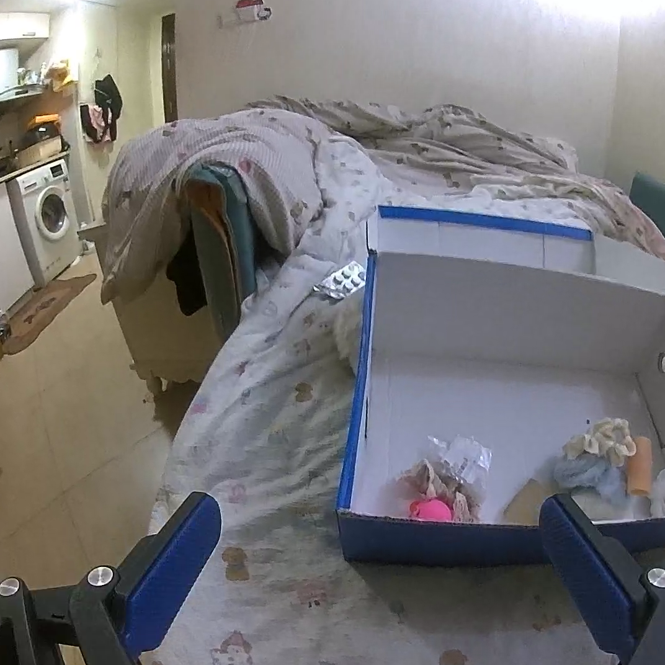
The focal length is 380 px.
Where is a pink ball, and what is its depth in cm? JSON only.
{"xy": [427, 507], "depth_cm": 26.3}
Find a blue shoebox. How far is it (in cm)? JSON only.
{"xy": [509, 334], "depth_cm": 37.4}
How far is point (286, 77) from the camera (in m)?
1.218
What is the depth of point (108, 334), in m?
1.345
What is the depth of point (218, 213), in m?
0.487
